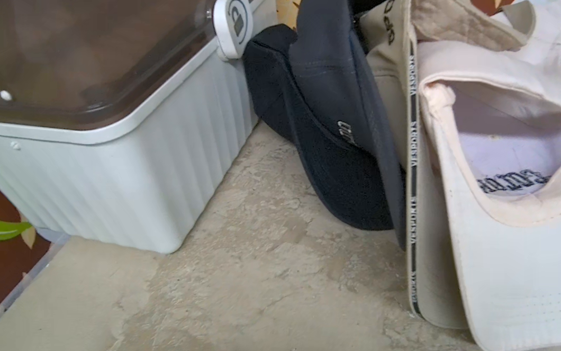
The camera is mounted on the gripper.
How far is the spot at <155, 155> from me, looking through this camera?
Around 26.3 cm.
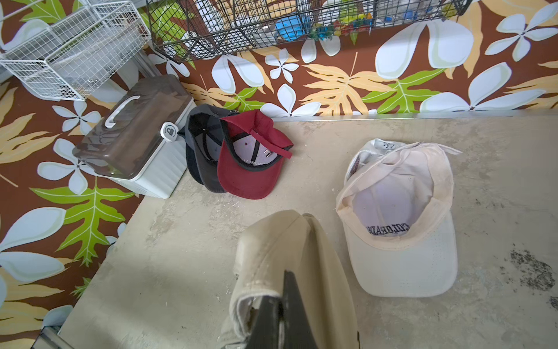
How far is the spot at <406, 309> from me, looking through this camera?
Around 33.2 cm.
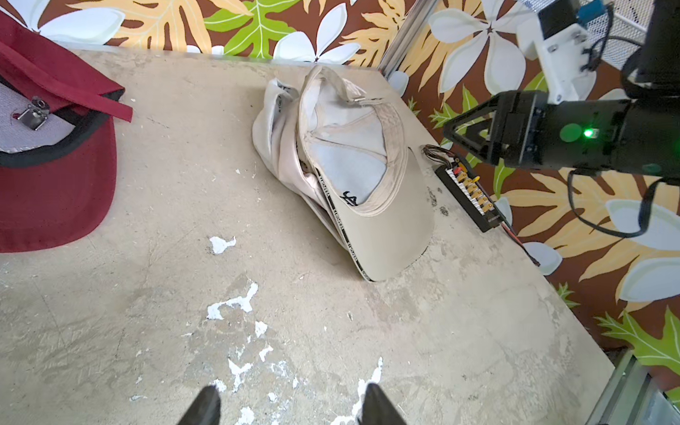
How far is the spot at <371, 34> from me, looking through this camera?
Around 76.6 cm.
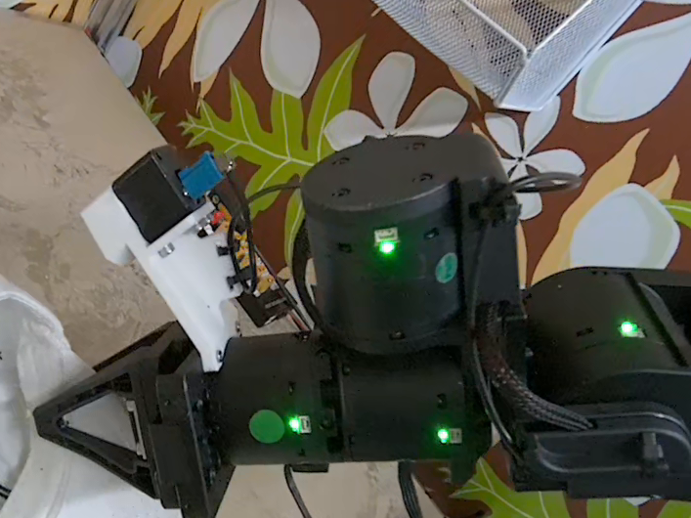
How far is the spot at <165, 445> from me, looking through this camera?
Around 26.7 cm.
